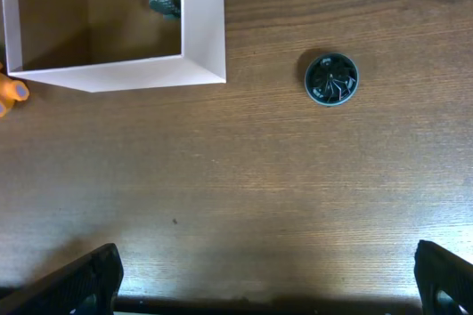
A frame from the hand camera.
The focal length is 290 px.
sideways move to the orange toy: left: 13.0 in
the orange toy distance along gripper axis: 11.4 in
